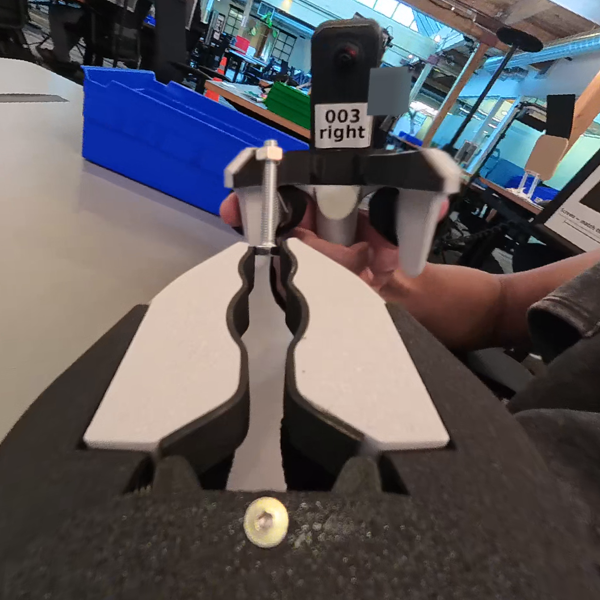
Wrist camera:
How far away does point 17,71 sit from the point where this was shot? 56.3cm.
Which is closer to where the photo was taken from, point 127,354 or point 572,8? The nearer one is point 127,354.
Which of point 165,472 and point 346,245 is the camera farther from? That's point 346,245.
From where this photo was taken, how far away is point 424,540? I'd say 5.2cm.
